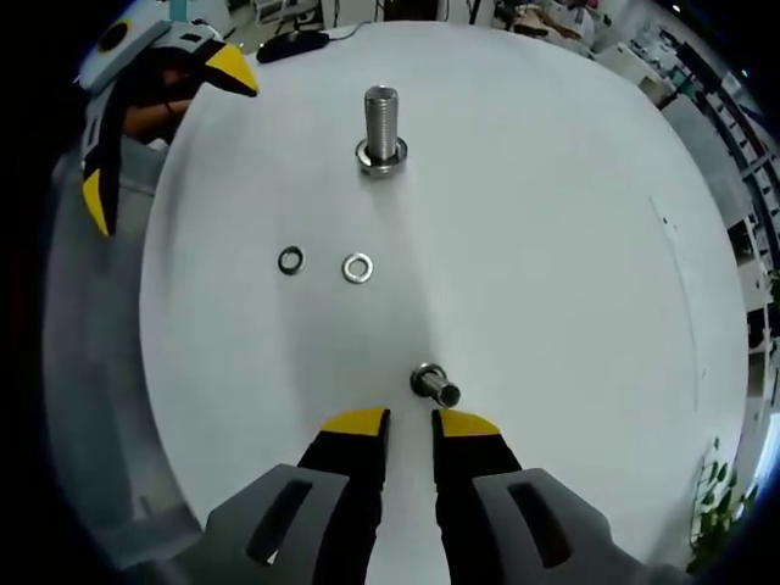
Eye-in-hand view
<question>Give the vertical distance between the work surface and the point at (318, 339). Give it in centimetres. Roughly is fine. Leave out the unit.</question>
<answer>0</answer>
